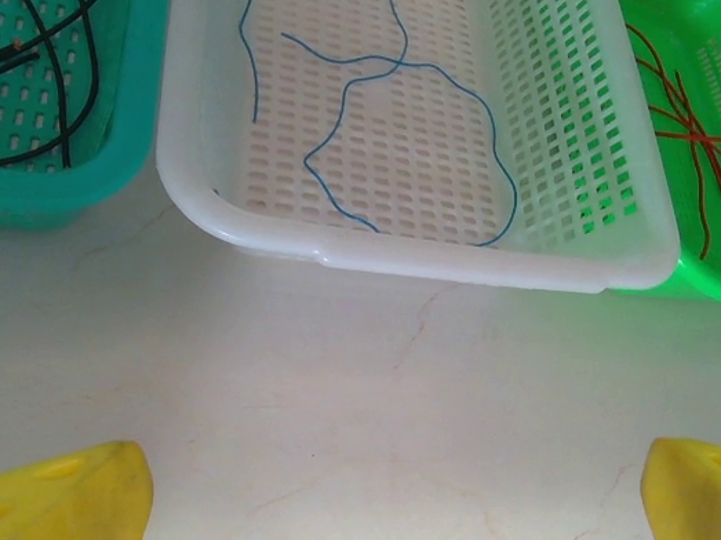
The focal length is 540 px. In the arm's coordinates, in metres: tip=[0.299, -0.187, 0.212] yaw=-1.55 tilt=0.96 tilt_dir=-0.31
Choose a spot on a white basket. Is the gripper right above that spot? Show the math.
White basket: pixel (516, 13)
Going straight down, the gripper lands at: (223, 499)
Error right in the picture ≈ 0.168 m
Error up in the picture ≈ 0.344 m
Picture right, in the arm's axes = (cos(yaw), sin(yaw)) = (cos(-1.55), sin(-1.55)) = (0.021, -1.000)
Picture up, in the arm's axes = (-sin(yaw), cos(yaw)) = (1.000, 0.021)
Move = error right × picture right + error up × picture up = 0.168 × (0.021, -1.000) + 0.344 × (1.000, 0.021) = (0.348, -0.161) m
Target = tip + move = (0.299, -0.187) + (0.348, -0.161) = (0.647, -0.348) m
Length of the move = √(0.348² + (-0.161)²) = 0.383 m
Lined up (within 0.02 m)? 0.383 ≥ 0.02, so no
